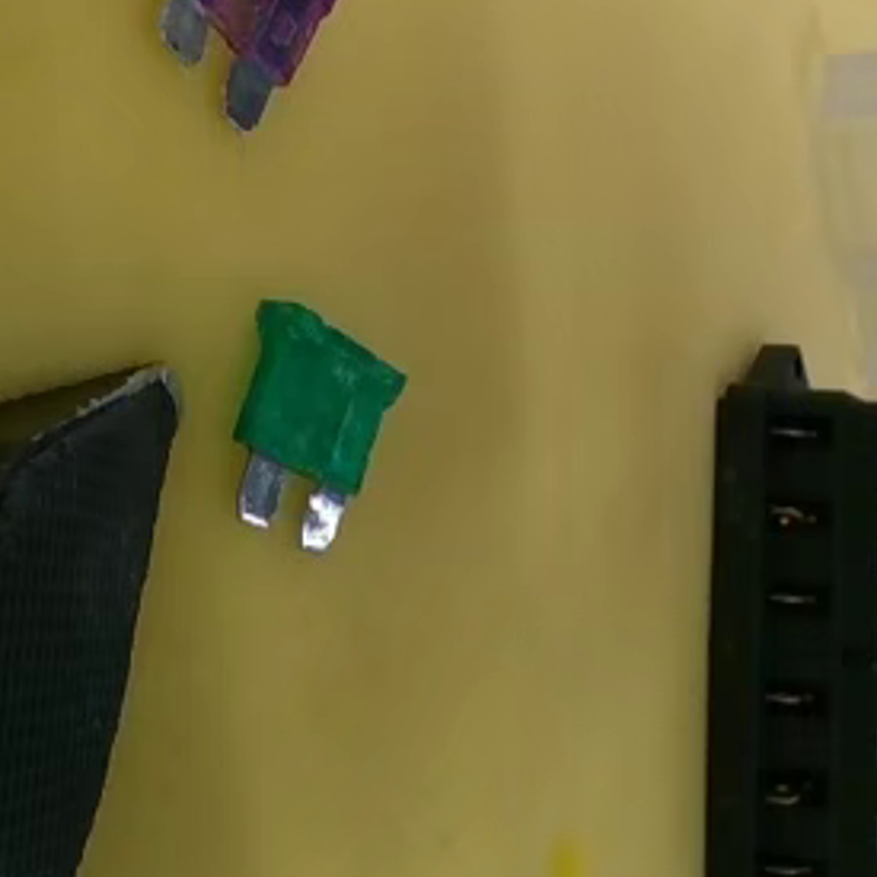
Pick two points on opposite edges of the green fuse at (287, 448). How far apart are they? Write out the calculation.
True size ~ 1.8 cm
Edge pixels: (255, 523), (337, 333)
Size in pixels = sqrt((337 - 255)**2 + (523 - 333)**2) = 207 px
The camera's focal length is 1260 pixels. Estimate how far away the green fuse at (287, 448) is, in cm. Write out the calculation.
Distance from the camera = focal length * true size / size in pixels = 1260 * 1.8 / 207 = 11.0 cm
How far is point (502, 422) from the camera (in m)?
0.148
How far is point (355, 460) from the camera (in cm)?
11.7
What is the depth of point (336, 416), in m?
0.114
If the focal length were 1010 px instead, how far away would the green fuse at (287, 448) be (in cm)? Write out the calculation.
Distance from the camera = focal length * true size / size in pixels = 1010 * 1.8 / 207 = 8.8 cm
